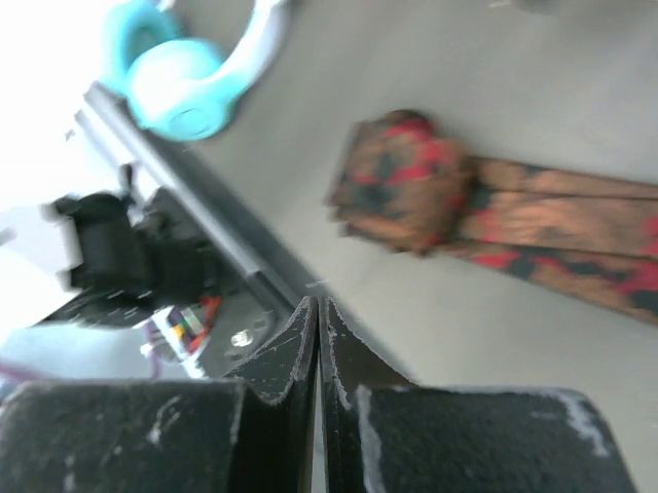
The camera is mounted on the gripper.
**Question:** Work out how far left or right the fabric at (574, 233) is from the claw. (Unit: cm)
**Answer:** Right by 14.4 cm

**Question:** How far must the jaws travel forward to reach the level of the fabric at (574, 233), in cm?
**Answer:** Around 7.2 cm

